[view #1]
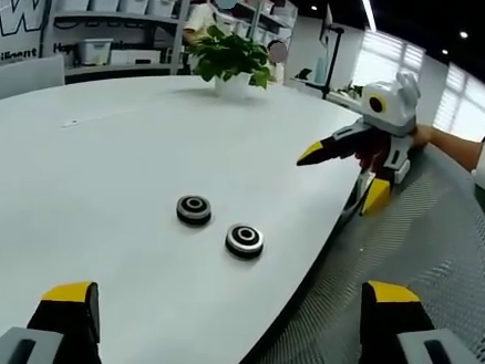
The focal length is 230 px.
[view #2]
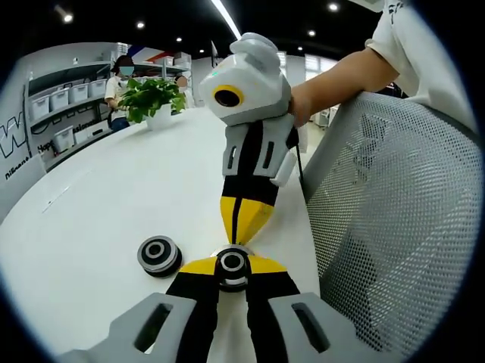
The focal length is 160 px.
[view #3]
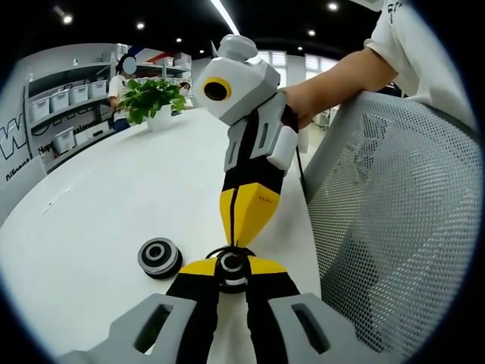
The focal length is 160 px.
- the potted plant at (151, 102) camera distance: 0.60 m
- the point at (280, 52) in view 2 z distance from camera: 3.92 m
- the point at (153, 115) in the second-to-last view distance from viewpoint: 0.64 m
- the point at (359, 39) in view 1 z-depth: 4.33 m
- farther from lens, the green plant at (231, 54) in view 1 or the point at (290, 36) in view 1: the point at (290, 36) in view 1
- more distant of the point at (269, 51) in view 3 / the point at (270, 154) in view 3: the point at (269, 51) in view 3
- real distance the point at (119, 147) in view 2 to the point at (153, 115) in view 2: 0.23 m
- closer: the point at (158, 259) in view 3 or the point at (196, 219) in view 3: the point at (158, 259) in view 3
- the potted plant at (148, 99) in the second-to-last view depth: 0.59 m
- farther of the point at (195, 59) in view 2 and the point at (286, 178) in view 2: the point at (195, 59) in view 2
